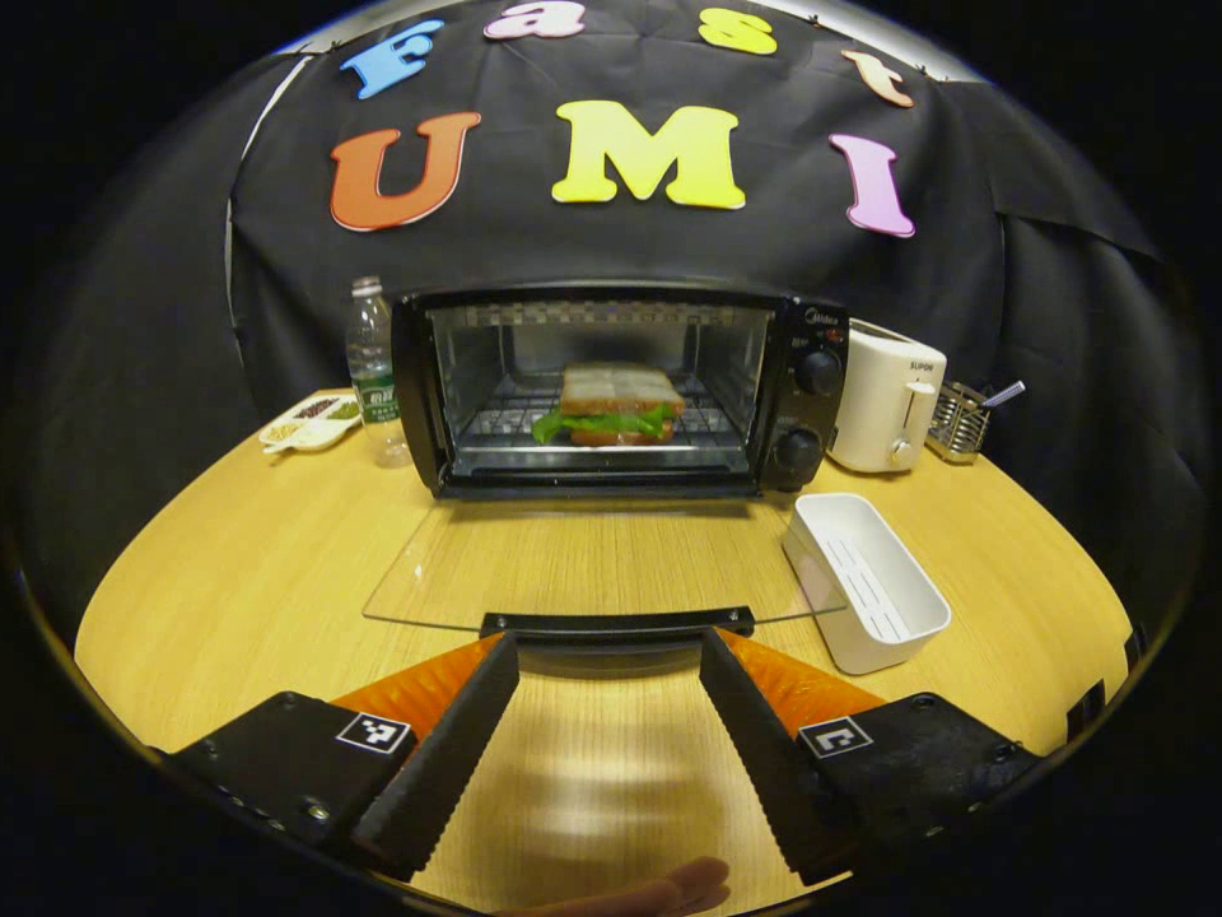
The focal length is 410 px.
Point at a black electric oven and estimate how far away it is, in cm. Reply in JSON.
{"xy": [746, 345], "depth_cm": 28.8}
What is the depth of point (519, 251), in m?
0.564
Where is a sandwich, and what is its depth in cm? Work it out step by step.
Location: (621, 405)
Edge pixels: (559, 404), (684, 404)
Span in pixels = 684 - 559 = 125 px
Physical span ≈ 9.5 cm
Depth = focal length * physical span / span in pixels = 410 * 9.5 / 125 = 31.2 cm
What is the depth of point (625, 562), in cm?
26.8
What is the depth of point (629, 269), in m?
0.588
